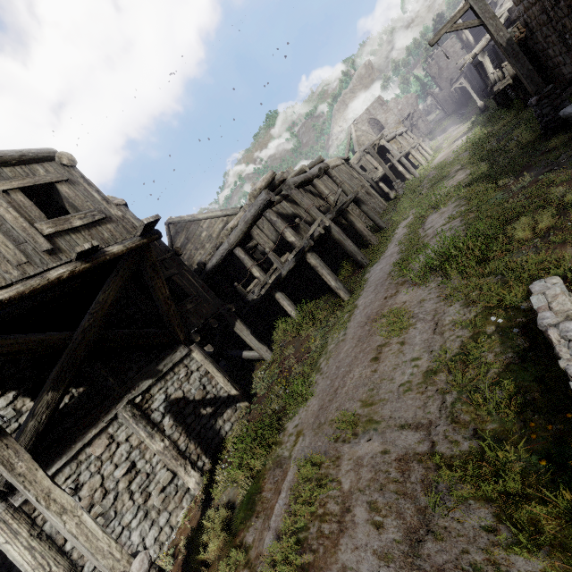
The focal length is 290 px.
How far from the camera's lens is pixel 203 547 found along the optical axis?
201 inches

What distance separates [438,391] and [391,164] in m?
27.9

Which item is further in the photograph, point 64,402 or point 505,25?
point 505,25

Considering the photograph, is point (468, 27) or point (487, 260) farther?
point (468, 27)

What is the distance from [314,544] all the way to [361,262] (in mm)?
9815

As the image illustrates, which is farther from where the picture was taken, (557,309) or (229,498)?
(229,498)

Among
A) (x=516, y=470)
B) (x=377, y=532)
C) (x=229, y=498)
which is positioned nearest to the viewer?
(x=516, y=470)

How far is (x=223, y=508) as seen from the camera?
217 inches

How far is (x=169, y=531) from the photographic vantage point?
638cm

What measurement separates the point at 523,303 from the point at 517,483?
2620 millimetres

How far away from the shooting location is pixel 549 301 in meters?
2.70

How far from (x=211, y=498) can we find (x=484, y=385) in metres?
6.19

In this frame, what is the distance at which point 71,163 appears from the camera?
710 centimetres

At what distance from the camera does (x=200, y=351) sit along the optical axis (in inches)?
353

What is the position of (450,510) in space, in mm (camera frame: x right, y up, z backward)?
(1506, -2052, -2611)

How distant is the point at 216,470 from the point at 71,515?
338 cm

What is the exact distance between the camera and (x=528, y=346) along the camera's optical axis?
11.9 feet

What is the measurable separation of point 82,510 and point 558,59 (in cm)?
1974

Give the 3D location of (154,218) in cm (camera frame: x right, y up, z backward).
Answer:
(-319, 163, -692)

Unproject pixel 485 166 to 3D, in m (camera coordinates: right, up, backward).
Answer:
(7.44, 4.45, -10.66)

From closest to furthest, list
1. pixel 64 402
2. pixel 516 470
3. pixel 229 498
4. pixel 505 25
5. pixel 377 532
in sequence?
pixel 516 470, pixel 377 532, pixel 229 498, pixel 64 402, pixel 505 25

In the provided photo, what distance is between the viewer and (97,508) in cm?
586

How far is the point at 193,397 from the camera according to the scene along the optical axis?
816 cm
